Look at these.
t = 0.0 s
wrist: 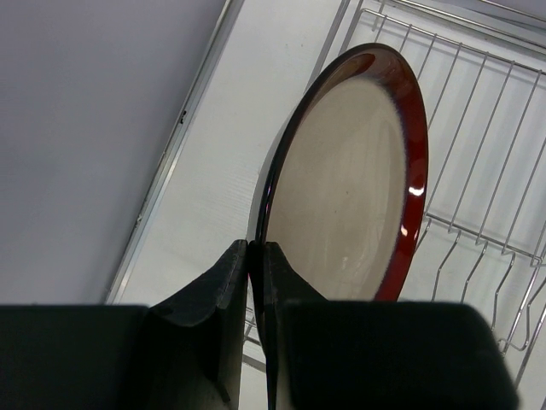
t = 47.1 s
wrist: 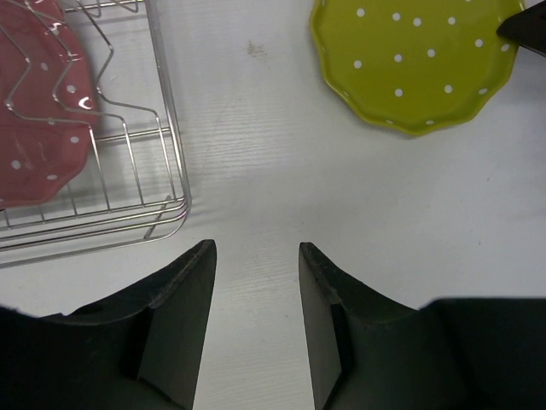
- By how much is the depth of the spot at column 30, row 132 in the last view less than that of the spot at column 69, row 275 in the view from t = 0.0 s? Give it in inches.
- 3.6 inches
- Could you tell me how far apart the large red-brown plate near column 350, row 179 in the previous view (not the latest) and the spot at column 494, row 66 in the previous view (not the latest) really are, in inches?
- about 12.4 inches
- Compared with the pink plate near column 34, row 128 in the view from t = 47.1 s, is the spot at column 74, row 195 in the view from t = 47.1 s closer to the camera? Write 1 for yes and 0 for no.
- 0
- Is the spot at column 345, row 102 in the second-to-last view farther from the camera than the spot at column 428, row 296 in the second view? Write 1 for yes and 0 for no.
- 0
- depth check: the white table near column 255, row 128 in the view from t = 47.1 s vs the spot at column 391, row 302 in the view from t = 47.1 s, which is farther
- the white table near column 255, row 128 in the view from t = 47.1 s
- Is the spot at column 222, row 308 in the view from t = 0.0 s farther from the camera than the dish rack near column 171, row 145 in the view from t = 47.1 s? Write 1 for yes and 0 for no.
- 0
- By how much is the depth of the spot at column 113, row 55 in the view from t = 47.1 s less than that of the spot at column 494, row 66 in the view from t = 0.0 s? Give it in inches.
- 3.3 inches
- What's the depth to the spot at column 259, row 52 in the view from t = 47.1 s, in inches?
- about 12.3 inches
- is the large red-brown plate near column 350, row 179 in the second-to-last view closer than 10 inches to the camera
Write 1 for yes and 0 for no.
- 1
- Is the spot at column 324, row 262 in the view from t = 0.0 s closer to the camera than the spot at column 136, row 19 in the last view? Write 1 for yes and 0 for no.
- 1
